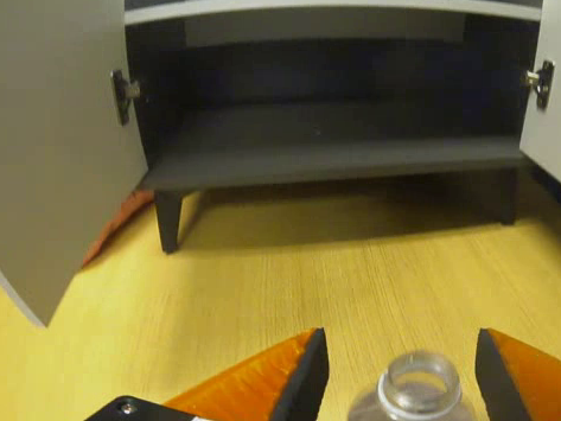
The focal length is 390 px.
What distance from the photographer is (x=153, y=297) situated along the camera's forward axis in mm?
393

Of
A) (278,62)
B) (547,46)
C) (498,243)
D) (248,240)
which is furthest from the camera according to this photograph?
(278,62)

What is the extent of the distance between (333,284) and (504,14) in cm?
35.9

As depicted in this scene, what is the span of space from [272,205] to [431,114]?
0.248 metres

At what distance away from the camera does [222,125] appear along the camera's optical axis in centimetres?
47.6

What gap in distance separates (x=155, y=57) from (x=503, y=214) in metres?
0.474

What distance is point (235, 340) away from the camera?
334 millimetres

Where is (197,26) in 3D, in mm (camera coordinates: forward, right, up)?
(505, -146, 301)

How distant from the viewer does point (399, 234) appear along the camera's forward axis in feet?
1.383

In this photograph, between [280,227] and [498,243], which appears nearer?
[498,243]

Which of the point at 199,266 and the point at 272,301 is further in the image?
the point at 199,266

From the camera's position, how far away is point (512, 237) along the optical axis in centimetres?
38.0

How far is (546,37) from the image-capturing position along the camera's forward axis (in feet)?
0.880

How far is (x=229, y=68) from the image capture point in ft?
1.754

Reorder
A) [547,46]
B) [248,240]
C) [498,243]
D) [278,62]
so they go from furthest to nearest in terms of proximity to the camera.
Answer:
[278,62] → [248,240] → [498,243] → [547,46]

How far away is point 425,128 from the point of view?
408 mm

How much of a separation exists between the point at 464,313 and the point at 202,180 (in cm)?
28.7

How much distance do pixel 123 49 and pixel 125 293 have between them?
0.284 meters

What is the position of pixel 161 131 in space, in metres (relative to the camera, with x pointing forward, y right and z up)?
(0.443, -0.151, 0.104)

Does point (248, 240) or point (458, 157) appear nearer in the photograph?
point (458, 157)

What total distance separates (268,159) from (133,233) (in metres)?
0.238

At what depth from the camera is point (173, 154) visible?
41.4 centimetres

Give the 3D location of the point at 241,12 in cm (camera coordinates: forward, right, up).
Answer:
(49.1, -8.0, 32.1)
